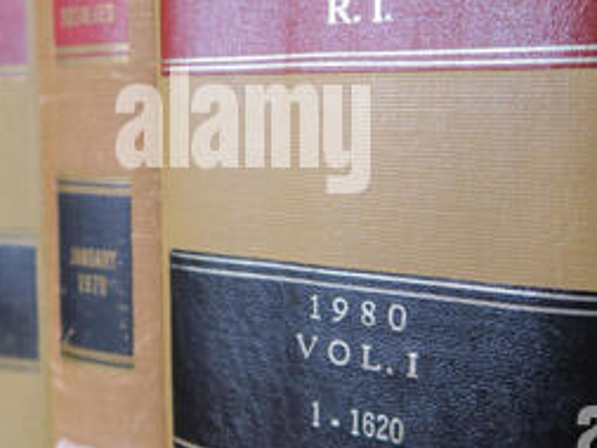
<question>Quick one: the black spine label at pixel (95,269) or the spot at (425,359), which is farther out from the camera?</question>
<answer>black spine label at pixel (95,269)</answer>
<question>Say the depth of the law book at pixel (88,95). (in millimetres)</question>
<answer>264</answer>
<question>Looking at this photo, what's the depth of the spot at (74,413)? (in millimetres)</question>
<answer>276</answer>
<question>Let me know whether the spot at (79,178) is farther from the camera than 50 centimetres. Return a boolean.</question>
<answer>false</answer>
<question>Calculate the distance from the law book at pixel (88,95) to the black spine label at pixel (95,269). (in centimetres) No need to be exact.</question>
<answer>5</answer>
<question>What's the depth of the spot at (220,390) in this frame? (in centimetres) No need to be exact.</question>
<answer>24</answer>
